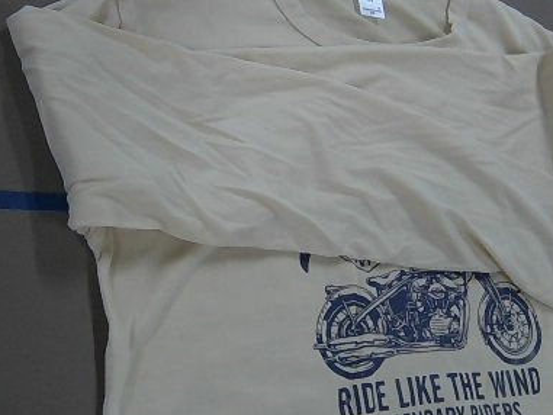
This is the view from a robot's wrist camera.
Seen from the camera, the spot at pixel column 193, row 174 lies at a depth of 388mm.
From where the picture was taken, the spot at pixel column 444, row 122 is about 497mm away.
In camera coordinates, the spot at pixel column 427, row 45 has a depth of 508mm.
